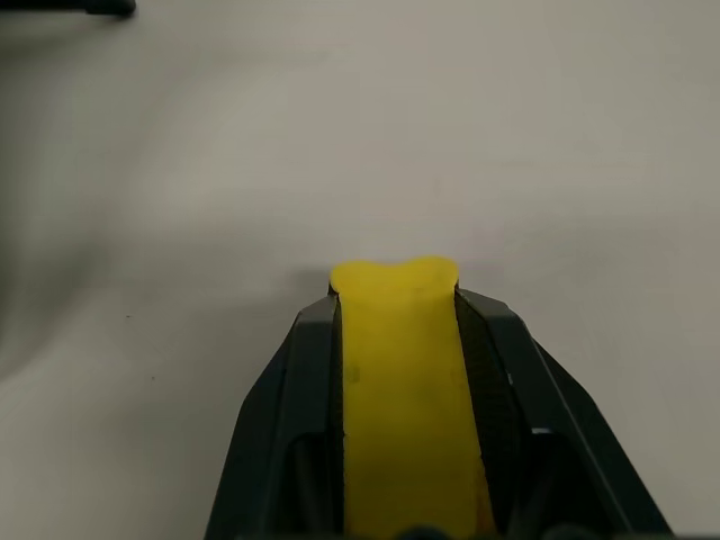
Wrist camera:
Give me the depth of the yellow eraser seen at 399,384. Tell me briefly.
About 9 centimeters.
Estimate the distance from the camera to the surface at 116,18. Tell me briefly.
Estimated at 19 centimeters.
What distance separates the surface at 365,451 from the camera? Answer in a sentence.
The depth is 8 centimeters.
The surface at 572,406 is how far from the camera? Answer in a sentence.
The depth is 6 centimeters.
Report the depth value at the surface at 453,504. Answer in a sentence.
The depth is 7 centimeters.
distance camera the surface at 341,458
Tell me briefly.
7 centimeters or so.
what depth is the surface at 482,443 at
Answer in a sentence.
It's 7 centimeters away.
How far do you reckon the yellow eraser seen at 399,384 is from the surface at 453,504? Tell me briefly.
Roughly 2 centimeters in a straight line.
